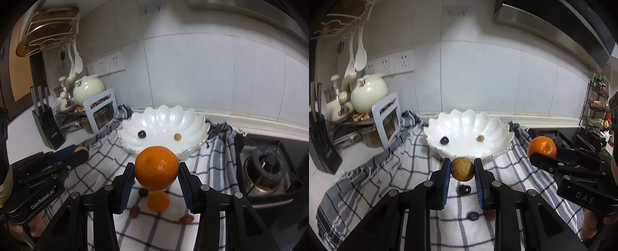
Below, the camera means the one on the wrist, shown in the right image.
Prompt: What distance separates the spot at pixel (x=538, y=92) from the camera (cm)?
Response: 48.5 cm

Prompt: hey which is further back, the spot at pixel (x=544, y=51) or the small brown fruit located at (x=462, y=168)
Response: The spot at pixel (x=544, y=51)

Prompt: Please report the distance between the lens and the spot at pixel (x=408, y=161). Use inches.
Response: 12.7 in

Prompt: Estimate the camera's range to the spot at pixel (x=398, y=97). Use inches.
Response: 17.9 in

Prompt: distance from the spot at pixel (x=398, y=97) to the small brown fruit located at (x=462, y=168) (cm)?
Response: 47.9 cm

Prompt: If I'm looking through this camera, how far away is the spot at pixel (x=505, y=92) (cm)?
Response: 48.2 cm

